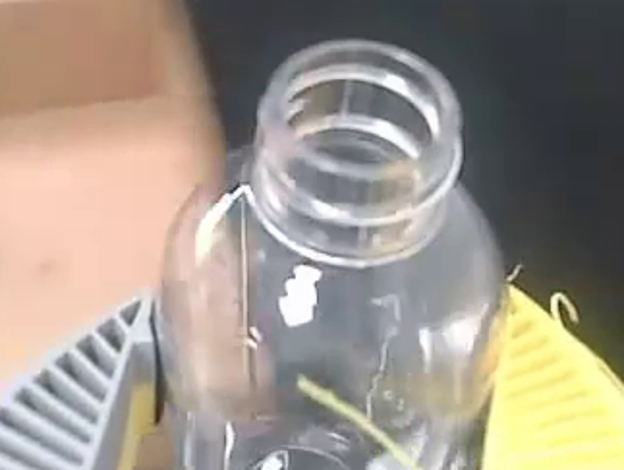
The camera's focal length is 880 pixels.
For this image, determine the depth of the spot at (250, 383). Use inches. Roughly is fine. Roughly 4 inches.
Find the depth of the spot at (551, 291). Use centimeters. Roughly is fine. Roughly 29 centimeters.
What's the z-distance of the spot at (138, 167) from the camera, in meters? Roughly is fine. Roughly 0.30 meters.
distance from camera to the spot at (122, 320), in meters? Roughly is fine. Roughly 0.12 meters.
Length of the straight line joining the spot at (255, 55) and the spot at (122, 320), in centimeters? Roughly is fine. Roughly 25 centimeters.
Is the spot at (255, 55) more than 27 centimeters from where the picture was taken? Yes.
